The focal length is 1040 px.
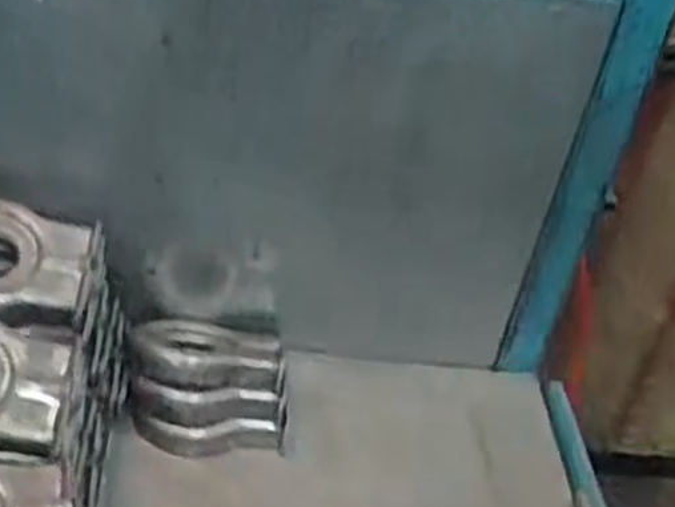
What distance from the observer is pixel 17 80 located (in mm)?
739

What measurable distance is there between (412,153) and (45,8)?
0.304 m

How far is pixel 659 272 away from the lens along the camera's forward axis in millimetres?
1069

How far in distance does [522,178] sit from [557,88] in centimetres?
10.9

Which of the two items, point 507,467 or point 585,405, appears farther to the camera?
point 585,405

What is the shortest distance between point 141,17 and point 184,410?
0.958ft

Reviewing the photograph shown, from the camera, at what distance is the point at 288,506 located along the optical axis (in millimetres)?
786

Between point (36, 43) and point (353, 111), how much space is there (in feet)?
0.780

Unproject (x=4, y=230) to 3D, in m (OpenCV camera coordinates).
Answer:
(-0.235, -0.016, 0.725)

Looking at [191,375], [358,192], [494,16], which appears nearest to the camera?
[494,16]

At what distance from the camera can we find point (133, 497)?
756mm

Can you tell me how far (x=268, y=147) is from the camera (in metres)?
0.820

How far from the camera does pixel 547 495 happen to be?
0.805 metres

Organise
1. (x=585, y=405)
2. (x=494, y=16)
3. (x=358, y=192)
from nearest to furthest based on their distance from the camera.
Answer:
(x=494, y=16), (x=358, y=192), (x=585, y=405)

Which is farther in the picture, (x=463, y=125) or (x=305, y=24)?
(x=463, y=125)

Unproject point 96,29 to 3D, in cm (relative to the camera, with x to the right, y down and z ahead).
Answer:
(-16.3, -15.1, 70.0)

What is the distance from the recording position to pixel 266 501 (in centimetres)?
78.4

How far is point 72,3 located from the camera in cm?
68.3

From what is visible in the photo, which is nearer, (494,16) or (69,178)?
(494,16)

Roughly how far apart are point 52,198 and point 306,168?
206mm

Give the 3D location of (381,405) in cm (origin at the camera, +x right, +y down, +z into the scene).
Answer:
(3.6, 12.3, 84.5)

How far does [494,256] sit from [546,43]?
256 mm

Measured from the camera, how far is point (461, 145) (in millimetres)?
831
